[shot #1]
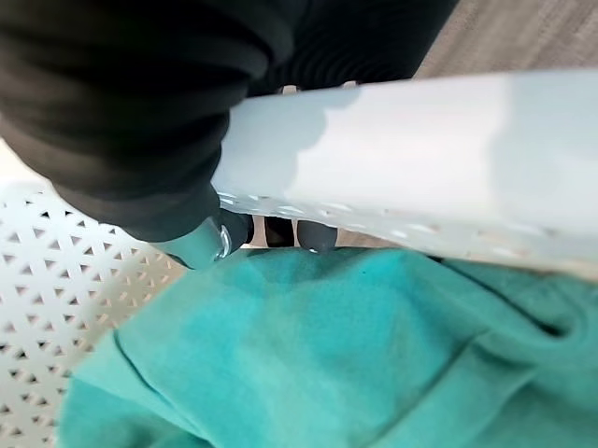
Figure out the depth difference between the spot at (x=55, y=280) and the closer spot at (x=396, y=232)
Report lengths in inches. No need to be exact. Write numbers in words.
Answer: three inches
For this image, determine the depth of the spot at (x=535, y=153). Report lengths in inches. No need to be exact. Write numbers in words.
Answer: two inches
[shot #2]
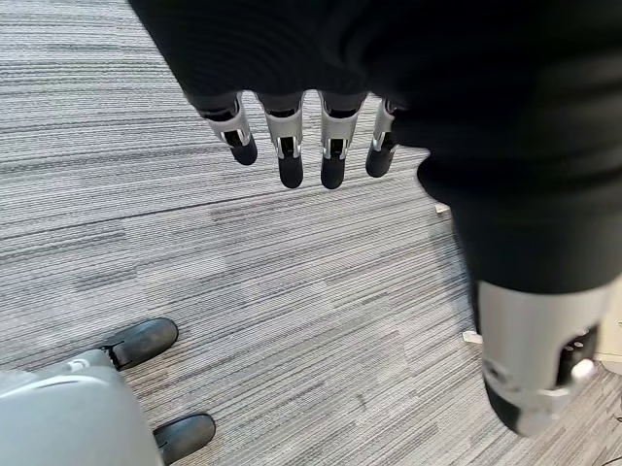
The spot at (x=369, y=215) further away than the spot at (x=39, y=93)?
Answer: yes
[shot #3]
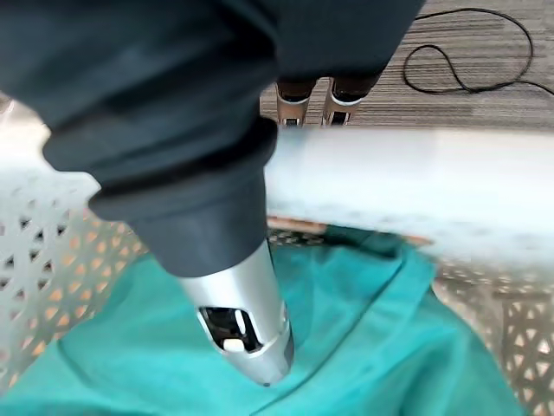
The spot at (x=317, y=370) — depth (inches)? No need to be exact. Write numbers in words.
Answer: five inches
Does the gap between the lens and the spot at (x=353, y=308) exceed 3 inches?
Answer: yes
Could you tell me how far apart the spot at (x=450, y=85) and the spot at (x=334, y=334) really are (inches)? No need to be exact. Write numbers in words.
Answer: twenty-six inches
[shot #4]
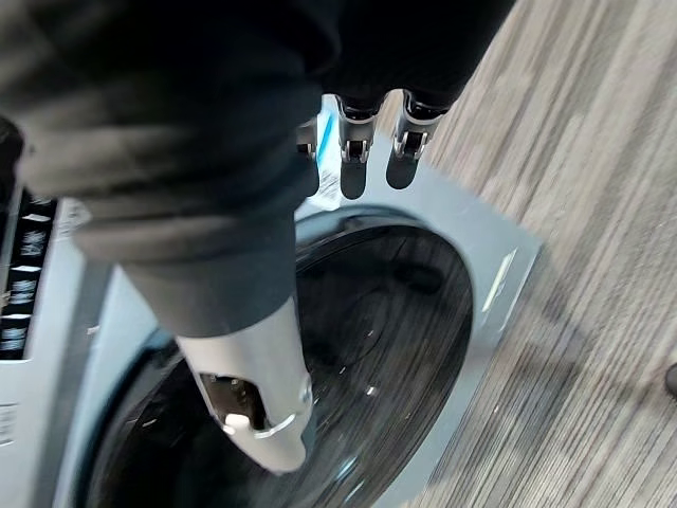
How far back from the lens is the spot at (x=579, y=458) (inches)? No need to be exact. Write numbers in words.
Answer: twenty-two inches
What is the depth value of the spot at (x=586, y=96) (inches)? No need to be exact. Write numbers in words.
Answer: twenty-four inches
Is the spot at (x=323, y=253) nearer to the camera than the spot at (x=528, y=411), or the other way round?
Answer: the spot at (x=323, y=253)
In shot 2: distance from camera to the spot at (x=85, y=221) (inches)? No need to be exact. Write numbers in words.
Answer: twenty inches
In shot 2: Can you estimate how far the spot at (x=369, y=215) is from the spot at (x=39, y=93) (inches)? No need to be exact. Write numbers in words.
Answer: twenty-six inches
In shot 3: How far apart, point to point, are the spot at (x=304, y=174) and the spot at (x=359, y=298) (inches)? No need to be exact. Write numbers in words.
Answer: three inches
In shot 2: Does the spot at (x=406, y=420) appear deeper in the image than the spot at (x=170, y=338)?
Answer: yes
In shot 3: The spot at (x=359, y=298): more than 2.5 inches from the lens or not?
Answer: yes
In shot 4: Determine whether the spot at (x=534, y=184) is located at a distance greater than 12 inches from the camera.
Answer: yes
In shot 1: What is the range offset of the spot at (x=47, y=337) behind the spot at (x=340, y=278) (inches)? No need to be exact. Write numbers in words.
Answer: two inches
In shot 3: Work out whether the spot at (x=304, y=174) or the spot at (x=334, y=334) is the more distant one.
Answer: the spot at (x=334, y=334)
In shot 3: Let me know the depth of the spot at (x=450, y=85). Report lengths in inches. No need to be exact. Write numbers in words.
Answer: twenty-three inches
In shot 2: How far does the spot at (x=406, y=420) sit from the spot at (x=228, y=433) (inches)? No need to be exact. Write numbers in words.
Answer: seventeen inches
